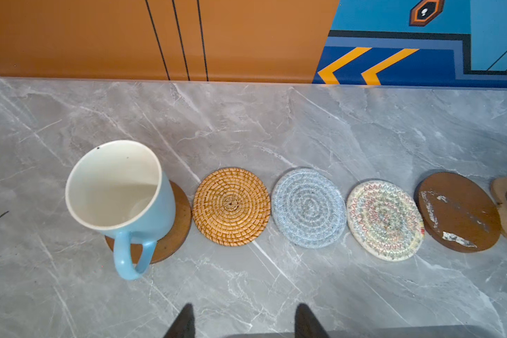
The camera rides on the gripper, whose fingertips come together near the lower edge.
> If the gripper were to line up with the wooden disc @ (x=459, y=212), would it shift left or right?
right
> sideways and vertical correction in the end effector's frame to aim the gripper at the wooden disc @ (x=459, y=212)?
right: 29.9 cm; down: 8.9 cm
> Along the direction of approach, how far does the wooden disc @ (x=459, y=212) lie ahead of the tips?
20.7 cm
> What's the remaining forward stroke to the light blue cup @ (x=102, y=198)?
15.6 cm
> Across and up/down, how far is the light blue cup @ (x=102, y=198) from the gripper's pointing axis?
left: 14.9 cm; down: 3.5 cm
